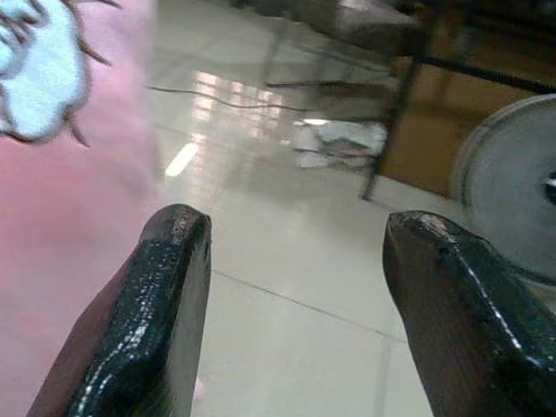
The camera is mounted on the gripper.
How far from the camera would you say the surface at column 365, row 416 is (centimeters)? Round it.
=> approximately 88 centimeters
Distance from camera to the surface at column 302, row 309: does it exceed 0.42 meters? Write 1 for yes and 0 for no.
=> 1
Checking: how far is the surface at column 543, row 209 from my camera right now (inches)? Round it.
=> approximately 41 inches
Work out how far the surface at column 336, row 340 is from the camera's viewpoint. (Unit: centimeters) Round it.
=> approximately 98 centimeters
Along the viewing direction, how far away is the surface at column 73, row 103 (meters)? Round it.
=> approximately 0.22 meters
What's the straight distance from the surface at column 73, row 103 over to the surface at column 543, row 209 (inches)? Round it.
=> approximately 42 inches
